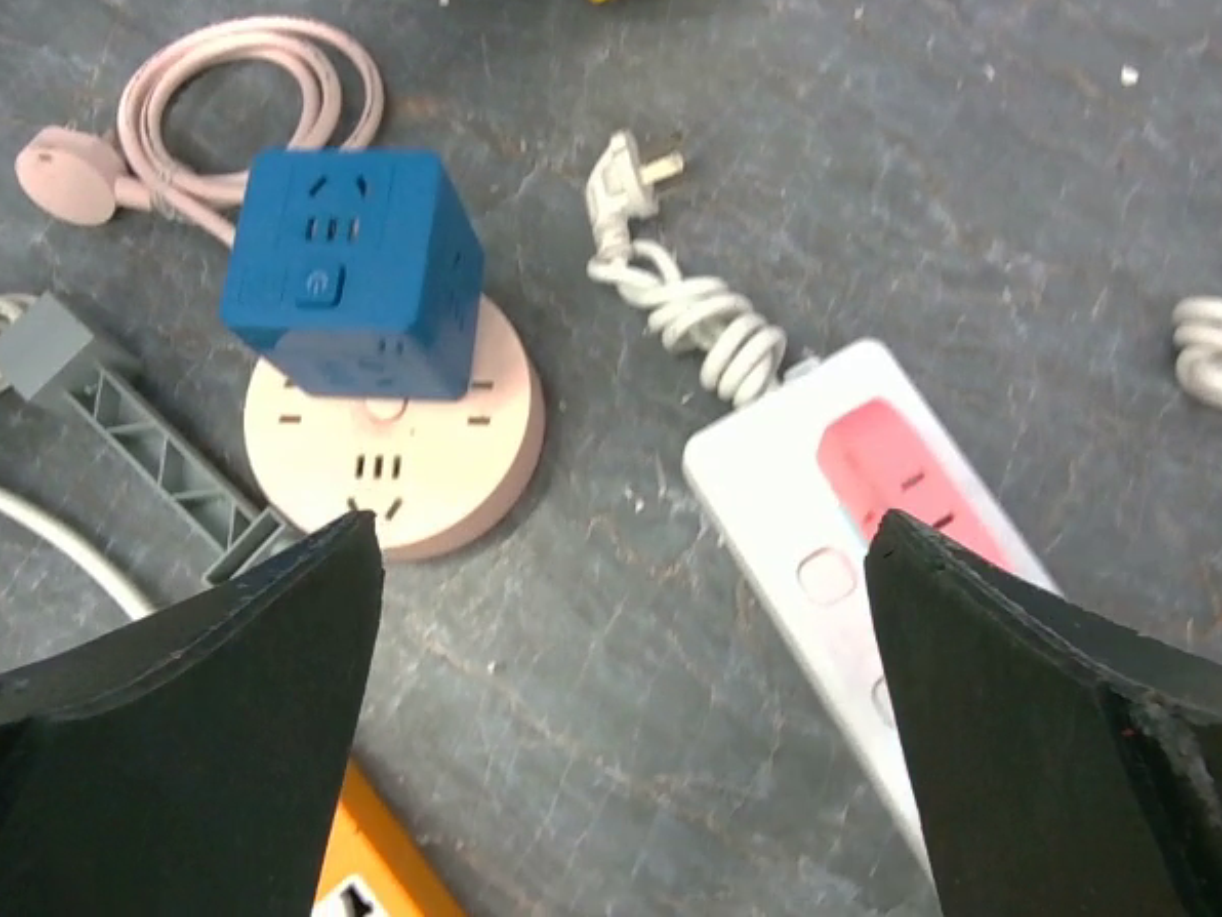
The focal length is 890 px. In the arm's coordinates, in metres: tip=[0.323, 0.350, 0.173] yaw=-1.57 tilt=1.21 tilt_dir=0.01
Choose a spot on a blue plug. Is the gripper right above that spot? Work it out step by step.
Blue plug: pixel (357, 269)
Spot straight below the gripper: (651, 626)
Gap right in the picture ≈ -0.080 m
Gap up in the picture ≈ 0.091 m
Picture right, in the arm's axes = (cos(yaw), sin(yaw)) = (cos(-1.57), sin(-1.57)) = (0.001, -1.000)
Picture up, in the arm's axes = (-sin(yaw), cos(yaw)) = (1.000, 0.001)
Move = gap right × picture right + gap up × picture up = -0.080 × (0.001, -1.000) + 0.091 × (1.000, 0.001) = (0.091, 0.080) m
Goal = tip + move = (0.323, 0.350) + (0.091, 0.080) = (0.414, 0.430) m
Distance to move = √(0.091² + 0.080²) = 0.121 m
Lined up (within 0.02 m)? 0.121 ≥ 0.02, so no
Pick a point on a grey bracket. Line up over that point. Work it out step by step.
Grey bracket: pixel (60, 364)
Spot straight below the gripper: (651, 626)
Gap right in the picture ≈ -0.209 m
Gap up in the picture ≈ 0.090 m
Picture right, in the arm's axes = (cos(yaw), sin(yaw)) = (cos(-1.57), sin(-1.57)) = (0.001, -1.000)
Picture up, in the arm's axes = (-sin(yaw), cos(yaw)) = (1.000, 0.001)
Move = gap right × picture right + gap up × picture up = -0.209 × (0.001, -1.000) + 0.090 × (1.000, 0.001) = (0.090, 0.209) m
Goal = tip + move = (0.323, 0.350) + (0.090, 0.209) = (0.413, 0.559) m
Distance to move = √(0.090² + 0.209²) = 0.228 m
Lined up to begin with (within 0.02 m)? 0.228 ≥ 0.02, so no
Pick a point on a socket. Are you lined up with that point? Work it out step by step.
Socket: pixel (411, 460)
Spot straight below the gripper: (651, 626)
Gap right in the picture ≈ -0.079 m
Gap up in the picture ≈ 0.052 m
Picture right, in the arm's axes = (cos(yaw), sin(yaw)) = (cos(-1.57), sin(-1.57)) = (0.001, -1.000)
Picture up, in the arm's axes = (-sin(yaw), cos(yaw)) = (1.000, 0.001)
Move = gap right × picture right + gap up × picture up = -0.079 × (0.001, -1.000) + 0.052 × (1.000, 0.001) = (0.052, 0.079) m
Goal = tip + move = (0.323, 0.350) + (0.052, 0.079) = (0.375, 0.429) m
Distance to move = √(0.052² + 0.079²) = 0.095 m
Lined up (within 0.02 m)? 0.095 ≥ 0.02, so no
